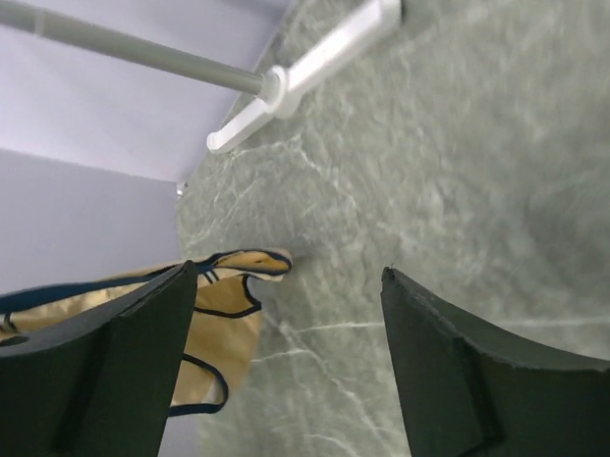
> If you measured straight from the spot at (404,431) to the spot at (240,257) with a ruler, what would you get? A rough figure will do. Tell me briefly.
Roughly 181 mm in a straight line.
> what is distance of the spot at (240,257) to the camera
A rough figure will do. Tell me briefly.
308 mm from the camera.
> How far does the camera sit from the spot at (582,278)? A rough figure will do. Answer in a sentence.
The depth is 206 mm.
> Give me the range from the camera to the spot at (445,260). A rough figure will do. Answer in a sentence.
I'd say 273 mm.
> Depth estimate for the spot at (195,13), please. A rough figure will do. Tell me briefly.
About 539 mm from the camera.
